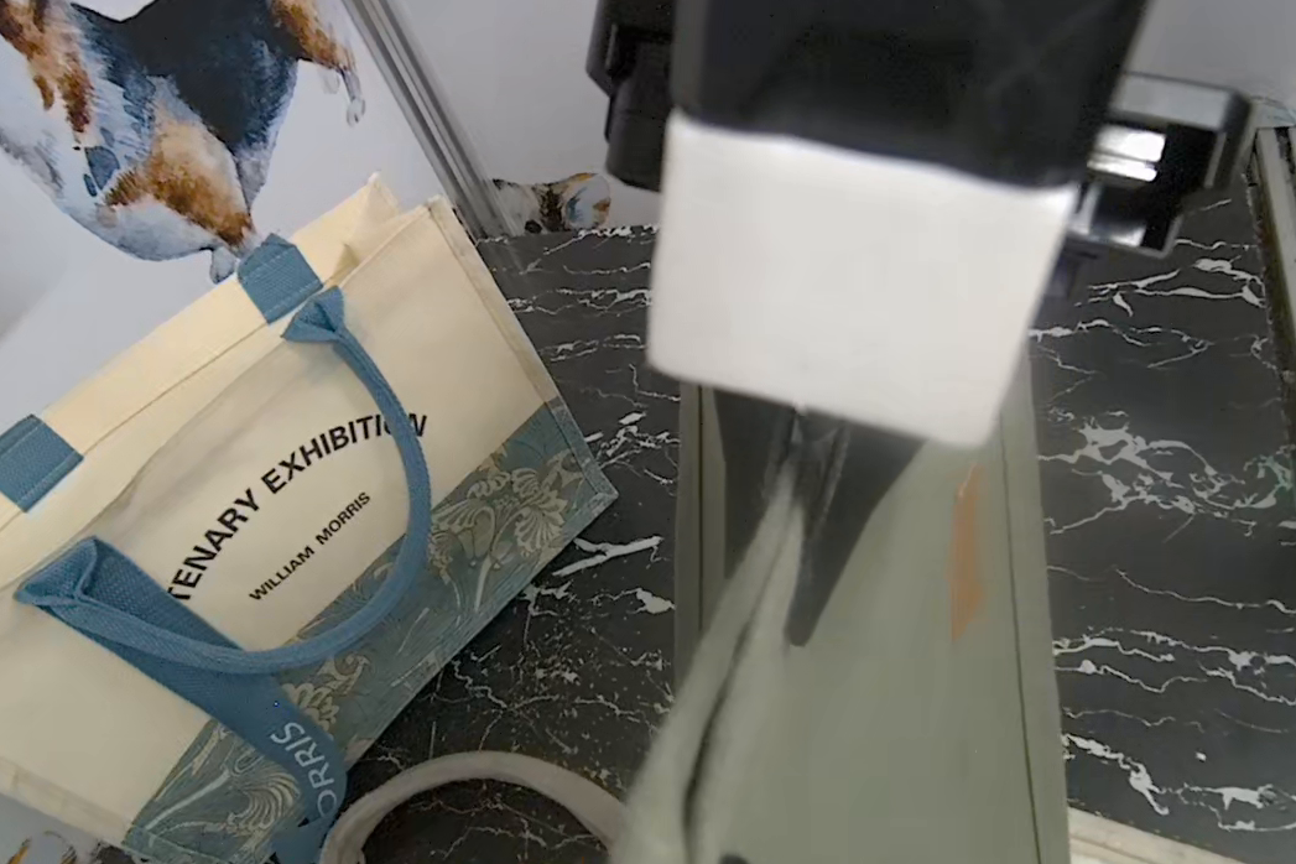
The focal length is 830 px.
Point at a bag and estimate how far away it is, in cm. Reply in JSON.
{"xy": [224, 551], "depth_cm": 44.0}
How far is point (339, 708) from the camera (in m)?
0.512
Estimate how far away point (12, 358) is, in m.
0.538
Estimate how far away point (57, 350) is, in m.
0.562
